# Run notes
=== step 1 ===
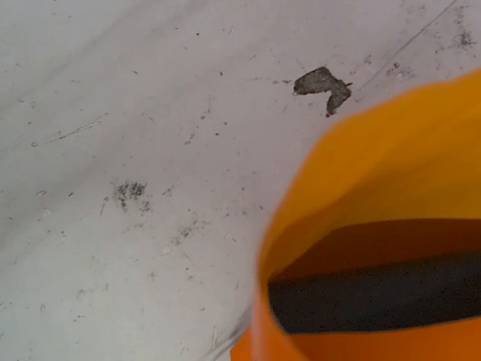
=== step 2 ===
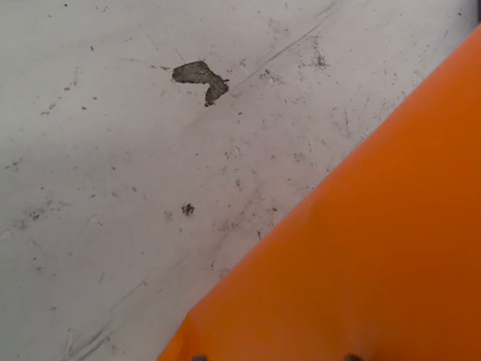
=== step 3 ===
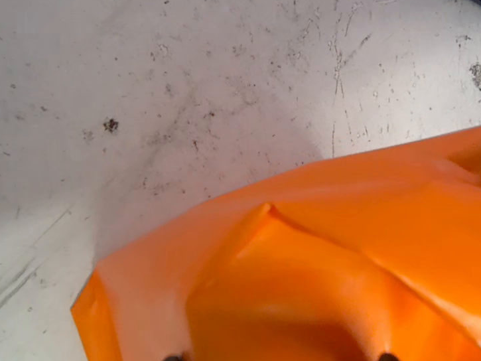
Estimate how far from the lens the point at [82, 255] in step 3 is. Approximately 0.197 m
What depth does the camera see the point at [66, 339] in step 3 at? Approximately 0.193 m
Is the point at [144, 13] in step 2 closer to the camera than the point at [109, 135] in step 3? No
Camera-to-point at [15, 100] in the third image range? Approximately 0.188 m
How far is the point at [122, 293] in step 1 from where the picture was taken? Approximately 0.250 m
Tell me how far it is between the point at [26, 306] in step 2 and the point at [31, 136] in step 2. Approximately 0.070 m
